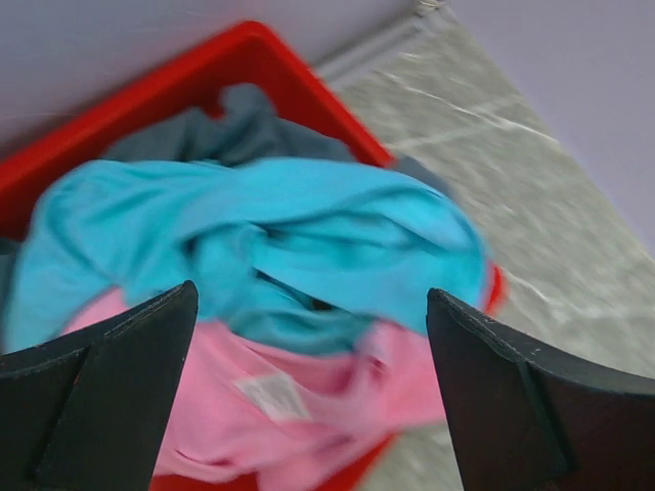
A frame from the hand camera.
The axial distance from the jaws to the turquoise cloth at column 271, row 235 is seven centimetres.
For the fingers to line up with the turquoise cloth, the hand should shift three centimetres left.
